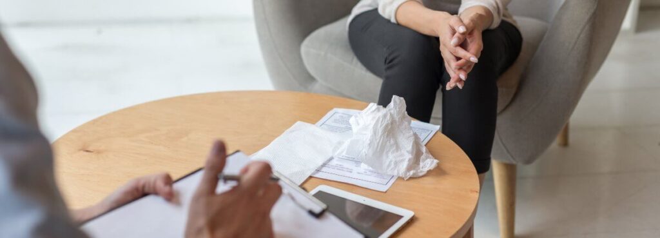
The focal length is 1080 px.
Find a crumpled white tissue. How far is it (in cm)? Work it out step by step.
Location: (388, 140)
Endpoints: (351, 118), (432, 168)
Size in the image = sqrt((432 - 351)**2 + (168 - 118)**2) = 95 px
True size ~ 17.4 cm
Depth = focal length * true size / size in the image = 1080 * 17.4 / 95 = 197.8 cm
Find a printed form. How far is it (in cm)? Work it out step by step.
Location: (352, 164)
Endpoints: (311, 175), (439, 128)
Size in the image = sqrt((439 - 311)**2 + (175 - 128)**2) = 136 px
True size ~ 25.0 cm
Depth = focal length * true size / size in the image = 1080 * 25.0 / 136 = 198.5 cm
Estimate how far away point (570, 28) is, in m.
2.427
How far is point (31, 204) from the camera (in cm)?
130.2
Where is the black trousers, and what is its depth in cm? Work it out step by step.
Location: (429, 74)
Endpoints: (349, 26), (496, 112)
Size in the image = sqrt((496 - 349)**2 + (112 - 26)**2) = 170 px
True size ~ 37.1 cm
Depth = focal length * true size / size in the image = 1080 * 37.1 / 170 = 235.7 cm
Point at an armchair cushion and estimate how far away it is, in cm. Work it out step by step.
Location: (365, 84)
Endpoints: (304, 62), (532, 56)
Size in the image = sqrt((532 - 304)**2 + (62 - 56)**2) = 228 px
True size ~ 57.1 cm
Depth = focal length * true size / size in the image = 1080 * 57.1 / 228 = 270.5 cm
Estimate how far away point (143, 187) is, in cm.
176.4
